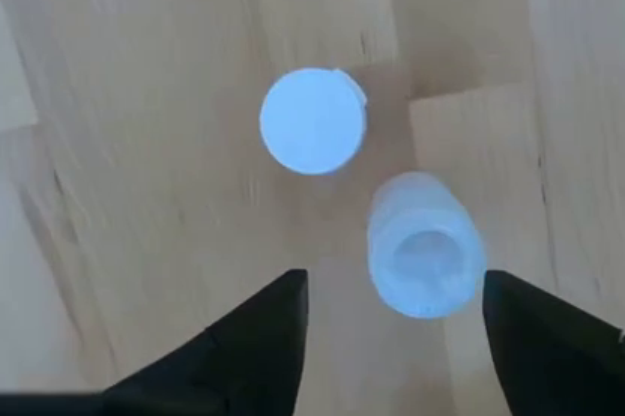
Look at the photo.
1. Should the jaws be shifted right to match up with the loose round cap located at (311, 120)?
No.
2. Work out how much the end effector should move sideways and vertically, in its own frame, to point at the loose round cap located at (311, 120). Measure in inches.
0.8 inches to the left, 1.3 inches up.
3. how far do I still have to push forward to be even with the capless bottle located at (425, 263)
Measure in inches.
0.7 inches.
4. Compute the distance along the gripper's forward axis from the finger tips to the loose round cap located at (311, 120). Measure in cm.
2.4 centimeters.
